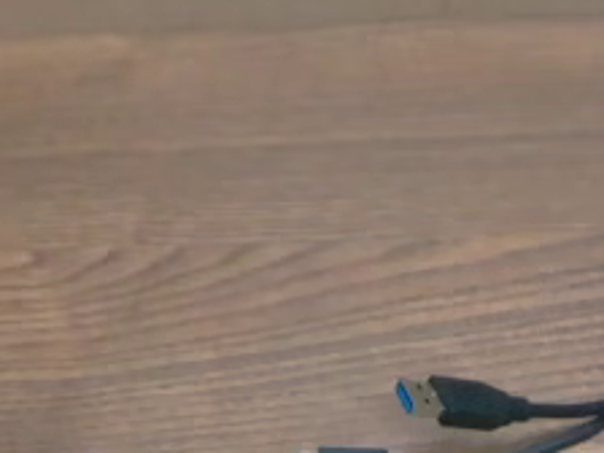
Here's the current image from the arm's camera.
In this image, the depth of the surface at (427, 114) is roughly 512 mm.
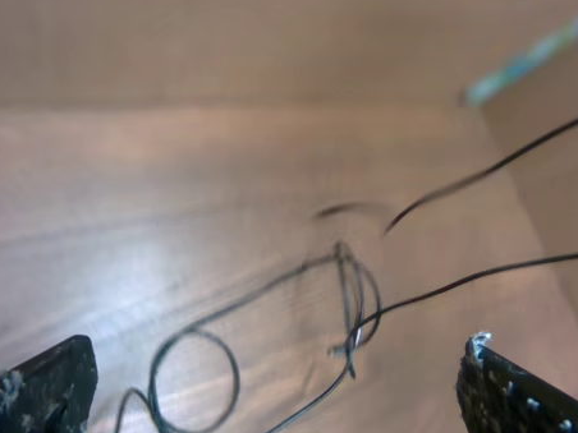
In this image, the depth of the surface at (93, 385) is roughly 96 mm.
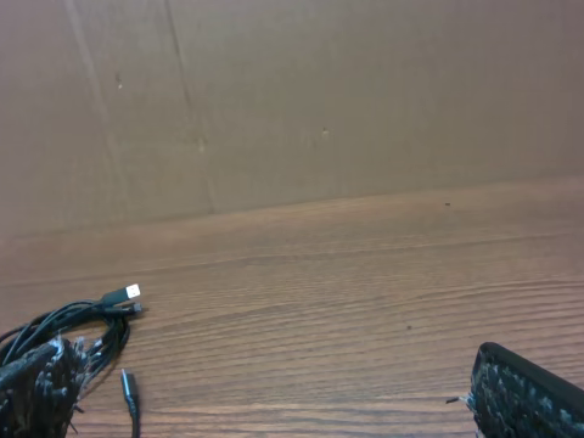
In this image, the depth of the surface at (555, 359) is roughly 309 mm.
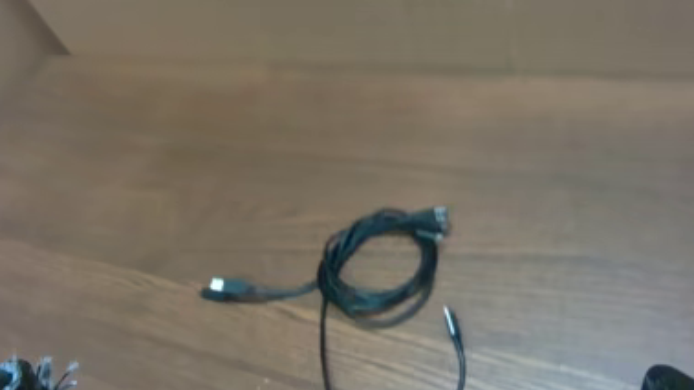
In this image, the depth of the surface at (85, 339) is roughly 719 mm.
